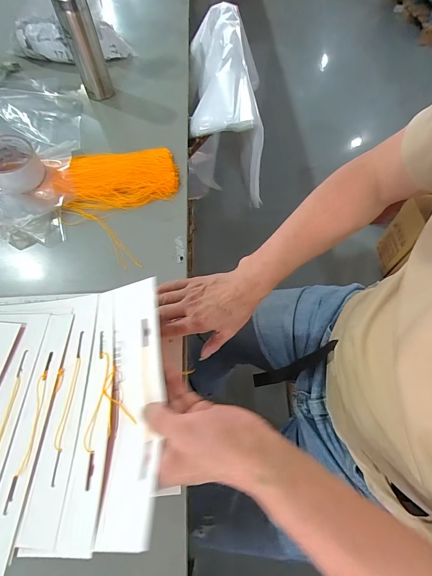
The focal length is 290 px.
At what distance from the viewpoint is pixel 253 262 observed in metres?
0.375

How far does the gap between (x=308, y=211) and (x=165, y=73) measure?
2.043 ft

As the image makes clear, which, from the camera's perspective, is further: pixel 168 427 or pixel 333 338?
pixel 333 338

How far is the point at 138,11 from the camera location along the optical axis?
846 mm

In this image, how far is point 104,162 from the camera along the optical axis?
0.537 meters

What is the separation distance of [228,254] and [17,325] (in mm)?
1732

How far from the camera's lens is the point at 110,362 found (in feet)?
1.068

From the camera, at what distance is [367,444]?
1.097ft

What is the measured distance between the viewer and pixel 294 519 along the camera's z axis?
0.777 feet

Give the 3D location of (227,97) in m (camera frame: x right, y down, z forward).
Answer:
(0.024, -0.377, 0.548)

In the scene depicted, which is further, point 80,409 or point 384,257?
point 384,257

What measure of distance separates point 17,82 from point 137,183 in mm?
475

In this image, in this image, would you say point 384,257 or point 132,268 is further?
point 384,257

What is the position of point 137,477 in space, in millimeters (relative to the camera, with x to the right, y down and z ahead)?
(-68, 163, 269)

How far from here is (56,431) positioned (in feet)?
1.030

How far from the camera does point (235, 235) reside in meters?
2.076

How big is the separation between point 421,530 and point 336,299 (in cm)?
30.2

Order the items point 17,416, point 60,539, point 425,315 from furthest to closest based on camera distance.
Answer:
point 17,416, point 60,539, point 425,315

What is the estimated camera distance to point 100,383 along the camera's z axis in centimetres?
32.2

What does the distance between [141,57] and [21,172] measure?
1.736 ft

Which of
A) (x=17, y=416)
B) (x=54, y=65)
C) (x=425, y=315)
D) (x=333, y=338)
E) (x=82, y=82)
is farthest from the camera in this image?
(x=54, y=65)

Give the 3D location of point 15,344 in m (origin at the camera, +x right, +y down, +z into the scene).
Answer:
(-0.236, 0.065, 0.357)

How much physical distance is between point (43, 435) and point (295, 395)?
13.54 inches
